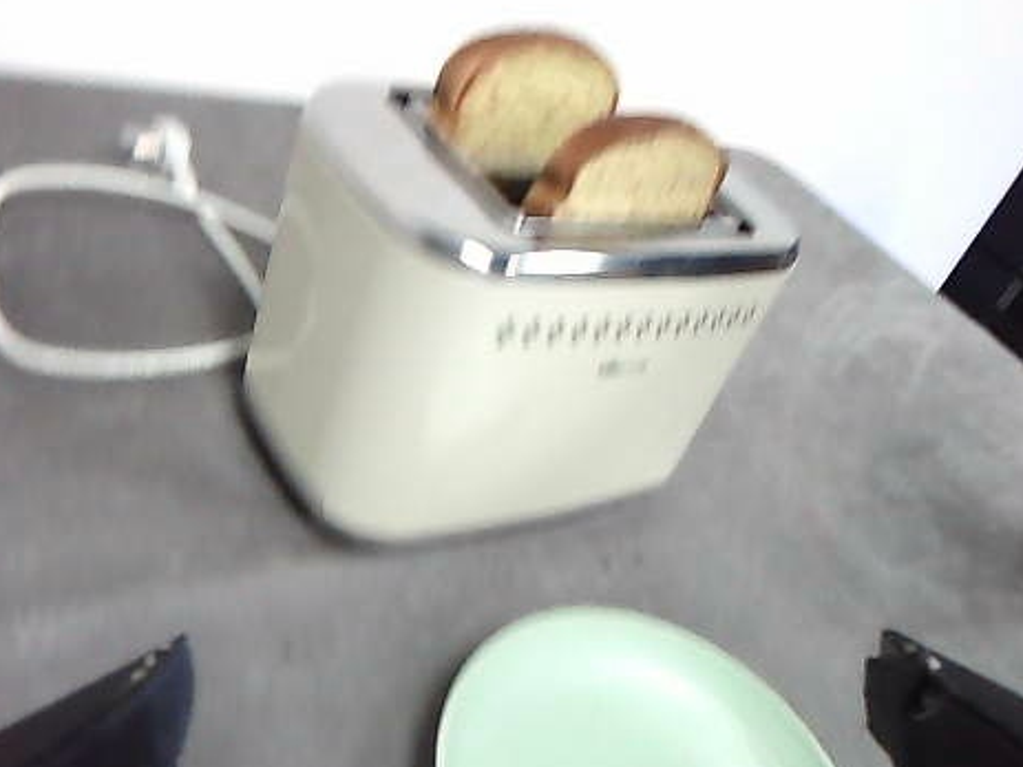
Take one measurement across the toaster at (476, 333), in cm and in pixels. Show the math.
True size ≈ 24.4 cm
Edge pixels: (264, 285), (719, 389)
Size in pixels = sqrt((719 - 264)^2 + (389 - 285)^2) = 467 px
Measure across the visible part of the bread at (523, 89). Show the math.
True size ≈ 8.1 cm
Edge pixels: (455, 146), (581, 42)
Size in pixels = sqrt((581 - 455)^2 + (146 - 42)^2) = 163 px
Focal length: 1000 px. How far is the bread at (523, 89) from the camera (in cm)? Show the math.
Distance = focal length * true size / size in pixels = 1000 * 8.1 / 163 = 49.7 cm
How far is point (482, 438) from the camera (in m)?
0.466
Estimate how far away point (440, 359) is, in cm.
42.1
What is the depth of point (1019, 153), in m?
1.610
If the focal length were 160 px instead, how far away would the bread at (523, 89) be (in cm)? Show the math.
Distance = focal length * true size / size in pixels = 160 * 8.1 / 163 = 8.0 cm
